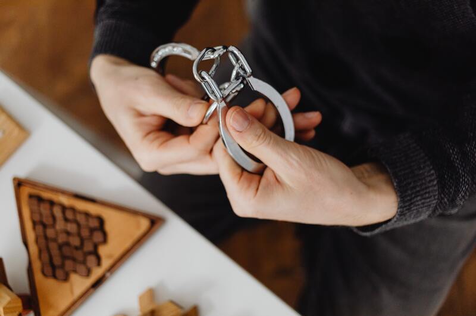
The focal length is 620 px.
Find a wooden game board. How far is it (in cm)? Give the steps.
Position in the image: (74, 242)
Edge pixels: (29, 266), (156, 216)
Span in the image = √((156 - 29)² + (266 - 216)²) = 136 px
Real span ≈ 11.9 cm
Distance from the camera = focal length · real span / span in the image = 620 · 11.9 / 136 = 54.2 cm
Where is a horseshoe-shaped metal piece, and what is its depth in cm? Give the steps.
Position in the image: (234, 145)
Edge pixels: (233, 158), (275, 90)
Span in the image = √((275 - 233)² + (158 - 90)²) = 80 px
Real span ≈ 6.5 cm
Distance from the camera = focal length · real span / span in the image = 620 · 6.5 / 80 = 50.4 cm
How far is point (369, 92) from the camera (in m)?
0.605
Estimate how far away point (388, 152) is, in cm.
53.0
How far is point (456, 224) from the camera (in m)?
0.590
